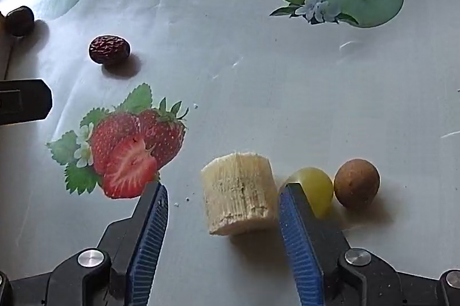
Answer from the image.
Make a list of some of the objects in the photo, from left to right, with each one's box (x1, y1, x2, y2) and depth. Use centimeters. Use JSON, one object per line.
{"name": "black olive", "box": [5, 6, 35, 37], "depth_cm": 27.1}
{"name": "brown round nut", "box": [89, 35, 131, 66], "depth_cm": 22.4}
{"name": "banana piece", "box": [201, 153, 278, 236], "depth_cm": 14.0}
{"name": "green grape", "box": [285, 167, 334, 219], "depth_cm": 14.5}
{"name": "brown round nut", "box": [334, 159, 380, 211], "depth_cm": 14.0}

